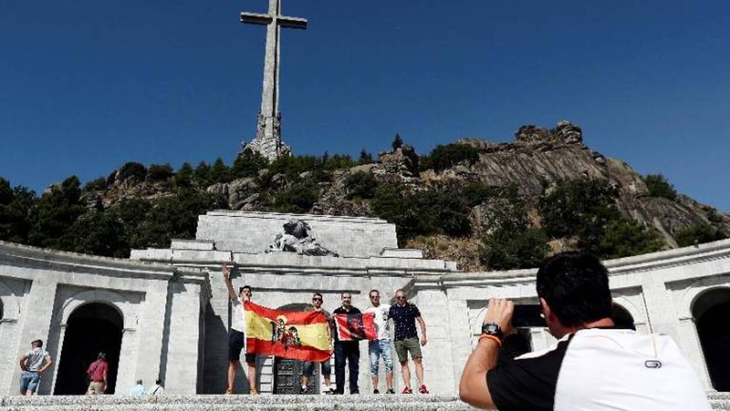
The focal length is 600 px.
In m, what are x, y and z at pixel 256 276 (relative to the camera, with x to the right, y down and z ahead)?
(-4.24, 2.75, 23.33)

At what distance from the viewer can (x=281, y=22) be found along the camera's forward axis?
73375mm

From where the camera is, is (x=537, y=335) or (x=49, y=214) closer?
(x=537, y=335)

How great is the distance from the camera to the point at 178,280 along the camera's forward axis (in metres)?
20.4

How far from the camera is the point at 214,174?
78062 millimetres

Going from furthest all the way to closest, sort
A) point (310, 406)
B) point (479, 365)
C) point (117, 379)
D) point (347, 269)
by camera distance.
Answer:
1. point (347, 269)
2. point (117, 379)
3. point (310, 406)
4. point (479, 365)

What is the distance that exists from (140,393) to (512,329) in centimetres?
1392

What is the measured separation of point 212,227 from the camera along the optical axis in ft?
86.8

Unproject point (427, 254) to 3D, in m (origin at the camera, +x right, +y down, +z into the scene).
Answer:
(5.90, 4.68, 56.56)

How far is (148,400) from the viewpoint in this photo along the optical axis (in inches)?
382

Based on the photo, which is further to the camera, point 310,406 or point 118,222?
point 118,222

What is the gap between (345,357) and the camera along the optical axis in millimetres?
14172

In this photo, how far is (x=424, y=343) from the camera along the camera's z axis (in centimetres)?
1330

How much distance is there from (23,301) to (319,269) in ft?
33.6

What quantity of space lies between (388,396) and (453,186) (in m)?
66.5

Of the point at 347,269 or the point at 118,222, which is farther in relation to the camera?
the point at 118,222

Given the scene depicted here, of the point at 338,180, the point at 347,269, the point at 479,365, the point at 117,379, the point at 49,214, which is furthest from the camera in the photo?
the point at 338,180

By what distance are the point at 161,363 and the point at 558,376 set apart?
18342 mm

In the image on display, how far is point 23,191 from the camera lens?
60500mm

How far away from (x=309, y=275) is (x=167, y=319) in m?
5.88

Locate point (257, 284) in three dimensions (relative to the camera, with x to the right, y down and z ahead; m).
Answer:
(-4.16, 3.07, 23.16)

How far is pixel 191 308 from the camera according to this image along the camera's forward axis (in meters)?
20.2

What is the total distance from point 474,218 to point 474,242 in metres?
4.76
